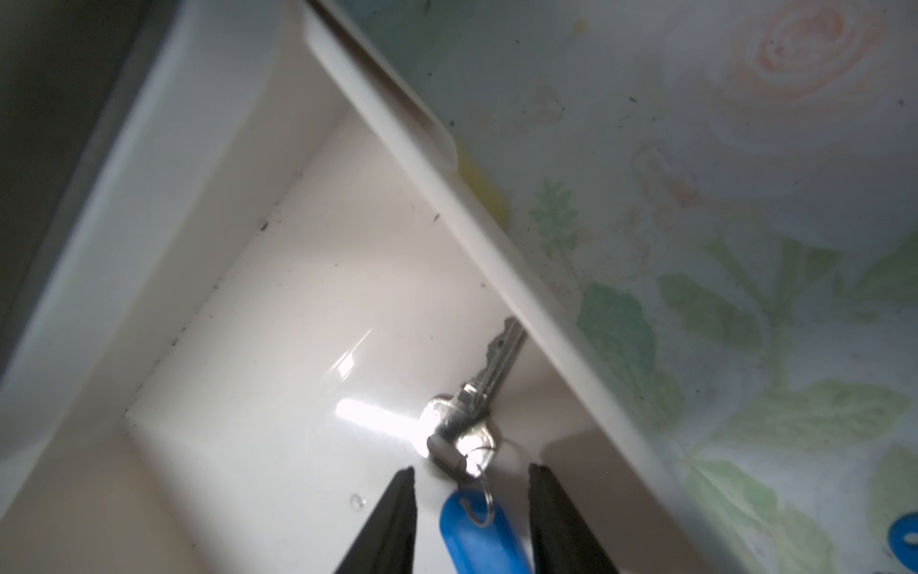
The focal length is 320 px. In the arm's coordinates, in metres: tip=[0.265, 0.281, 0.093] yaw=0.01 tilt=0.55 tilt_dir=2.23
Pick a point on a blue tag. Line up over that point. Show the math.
Blue tag: at (477, 531)
Where the gripper would land: (472, 469)
Gap right in the picture ≈ 0.003 m
Gap up in the picture ≈ -0.016 m
Picture right, in the arm's axes = (cos(yaw), sin(yaw)) = (cos(0.01), sin(0.01)) = (1.000, 0.010)
Picture up, in the arm's axes = (-sin(yaw), cos(yaw)) = (-0.010, 1.000)
Move = gap right · picture right + gap up · picture up = 0.003 · (1.000, 0.010) + (-0.016) · (-0.010, 1.000) = (0.003, -0.016) m
Goal = tip + move = (0.265, 0.281) + (0.003, -0.016) = (0.268, 0.265) m
Length of the move = √(0.003² + (-0.016)²) = 0.016 m
Lined up already (within 0.02 m)? 0.016 < 0.02, so yes
